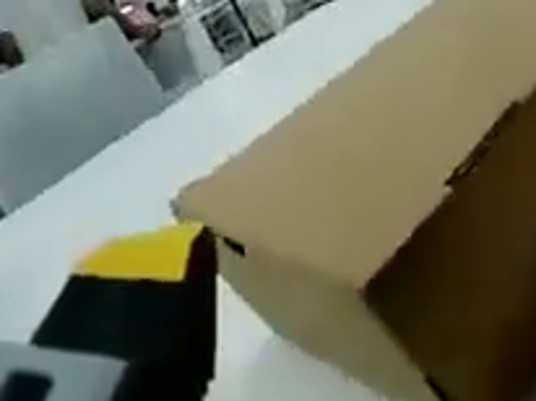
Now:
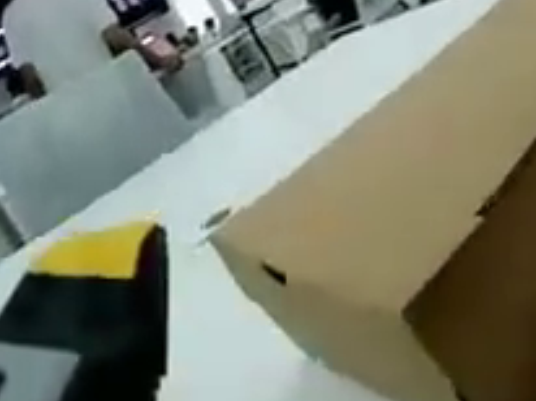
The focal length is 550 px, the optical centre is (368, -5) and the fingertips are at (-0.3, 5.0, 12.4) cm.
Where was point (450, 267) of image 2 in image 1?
[416, 241]
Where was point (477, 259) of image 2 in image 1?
[446, 233]
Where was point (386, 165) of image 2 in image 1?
[351, 130]
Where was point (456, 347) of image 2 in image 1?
[424, 328]
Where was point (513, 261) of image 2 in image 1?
[487, 236]
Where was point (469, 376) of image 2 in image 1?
[439, 359]
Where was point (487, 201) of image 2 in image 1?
[458, 170]
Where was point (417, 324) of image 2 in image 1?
[381, 302]
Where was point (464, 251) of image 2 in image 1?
[432, 224]
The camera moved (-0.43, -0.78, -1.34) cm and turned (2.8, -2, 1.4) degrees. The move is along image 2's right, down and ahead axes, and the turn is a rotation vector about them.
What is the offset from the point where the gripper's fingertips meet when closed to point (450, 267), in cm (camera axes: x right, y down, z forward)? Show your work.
Same point in image 1: (416, 241)
Lens distortion: too large to triangulate
Depth by eye ≈ 14.5 cm
Right of the camera ≈ 2.4 cm
Down from the camera ≈ 7.9 cm
Offset = (right, down, depth) − fingertips = (2.4, 7.9, 14.5) − (-0.3, 5.0, 12.4) = (2.7, 2.9, 2.1) cm
Would closing now pinch that exact spot? no
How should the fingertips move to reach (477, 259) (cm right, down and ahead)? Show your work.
Same point in image 1: (446, 233)
Lens distortion: too large to triangulate
Depth by eye ≈ 15.2 cm
Right of the camera ≈ 3.3 cm
Down from the camera ≈ 8.0 cm
Offset = (right, down, depth) − fingertips = (3.3, 8.0, 15.2) − (-0.3, 5.0, 12.4) = (3.6, 3.0, 2.8) cm
Would closing now pinch that exact spot? no
